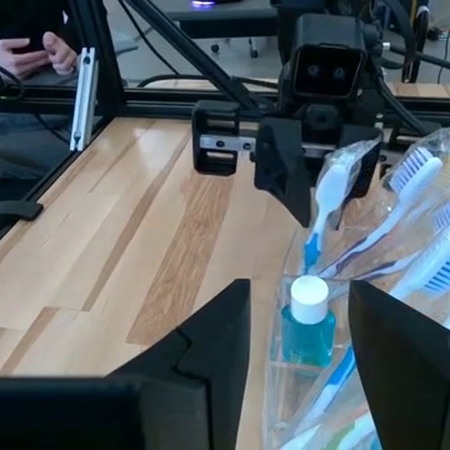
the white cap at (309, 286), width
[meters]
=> Around 0.020 m, I'd say.
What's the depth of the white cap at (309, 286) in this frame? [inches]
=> It's roughly 9.6 in from the lens.
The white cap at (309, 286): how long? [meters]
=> around 0.029 m
